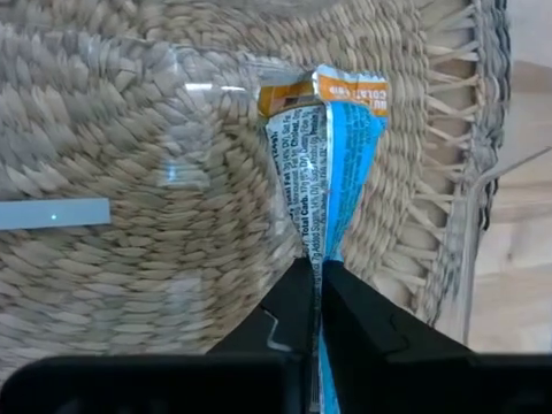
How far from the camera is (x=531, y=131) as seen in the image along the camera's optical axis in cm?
23.4

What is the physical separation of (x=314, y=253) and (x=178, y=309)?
0.079 m

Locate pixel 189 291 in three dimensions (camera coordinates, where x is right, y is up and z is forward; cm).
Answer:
(-3.5, -3.5, 15.2)

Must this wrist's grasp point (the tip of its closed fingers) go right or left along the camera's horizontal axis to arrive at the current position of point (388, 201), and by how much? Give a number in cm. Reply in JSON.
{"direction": "right", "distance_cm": 4.5}

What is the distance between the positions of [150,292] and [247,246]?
0.043 m

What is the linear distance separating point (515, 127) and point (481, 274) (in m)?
0.094

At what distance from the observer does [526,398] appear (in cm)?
3.5

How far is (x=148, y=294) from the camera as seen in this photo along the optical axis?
146 mm

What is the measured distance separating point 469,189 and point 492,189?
22 millimetres

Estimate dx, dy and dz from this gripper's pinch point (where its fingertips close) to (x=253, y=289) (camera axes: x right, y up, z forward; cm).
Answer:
(-2.2, -1.6, 5.5)

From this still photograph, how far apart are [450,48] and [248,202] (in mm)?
138

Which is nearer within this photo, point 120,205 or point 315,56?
point 120,205

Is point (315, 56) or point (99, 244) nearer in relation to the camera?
point (99, 244)

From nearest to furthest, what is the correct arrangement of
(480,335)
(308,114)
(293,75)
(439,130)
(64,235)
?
(308,114)
(64,235)
(293,75)
(439,130)
(480,335)

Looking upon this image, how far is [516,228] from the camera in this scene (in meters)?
0.239

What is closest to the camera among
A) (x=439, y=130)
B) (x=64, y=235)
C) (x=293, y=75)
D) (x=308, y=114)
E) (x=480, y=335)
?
(x=308, y=114)

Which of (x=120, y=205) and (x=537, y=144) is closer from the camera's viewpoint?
(x=120, y=205)

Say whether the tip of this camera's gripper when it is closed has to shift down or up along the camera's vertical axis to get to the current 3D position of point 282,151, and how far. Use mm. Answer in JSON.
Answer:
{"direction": "up", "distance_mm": 36}

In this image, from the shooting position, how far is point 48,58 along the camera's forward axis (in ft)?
0.408

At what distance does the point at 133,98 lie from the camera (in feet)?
0.445

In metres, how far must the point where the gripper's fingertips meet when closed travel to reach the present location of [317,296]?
0.019

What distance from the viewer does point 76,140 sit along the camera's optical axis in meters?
0.130

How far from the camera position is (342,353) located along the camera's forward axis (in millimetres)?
79

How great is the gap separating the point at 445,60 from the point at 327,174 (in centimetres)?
14.0

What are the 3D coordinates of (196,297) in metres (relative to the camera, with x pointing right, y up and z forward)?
(-0.033, -0.037, 0.154)

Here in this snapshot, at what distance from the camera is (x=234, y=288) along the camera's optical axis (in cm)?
16.0

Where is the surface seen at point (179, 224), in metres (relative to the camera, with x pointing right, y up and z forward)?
(-0.038, -0.007, 0.148)
